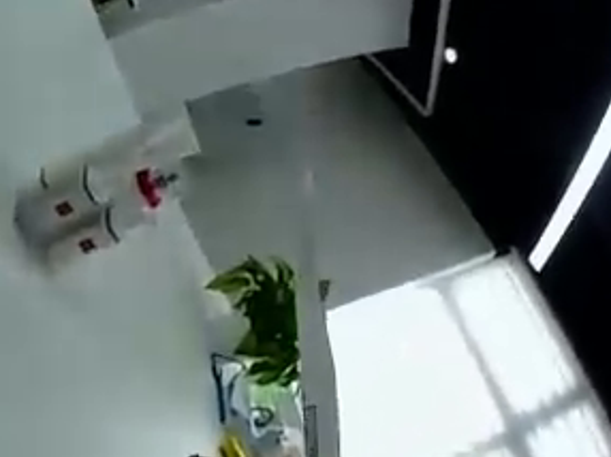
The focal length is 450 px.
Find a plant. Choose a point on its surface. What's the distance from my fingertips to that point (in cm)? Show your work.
Where the fingertips would meet: pixel (313, 454), depth ≈ 12.4 cm
Plant: pixel (261, 289), depth ≈ 126.0 cm
Ahead = object depth - fingertip depth = 126.0 - 12.4 = 113.6 cm
Right of the fingertips ≈ -16.7 cm
Down from the fingertips ≈ -2.6 cm
Distance = sqrt(ahead^2 + right^2 + down^2) = sqrt(113.6^2 + (-16.7)^2 + (-2.6)^2) = 114.9 cm
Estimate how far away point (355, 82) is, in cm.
375.1
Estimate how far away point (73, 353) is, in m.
0.396
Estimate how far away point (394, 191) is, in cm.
322.8
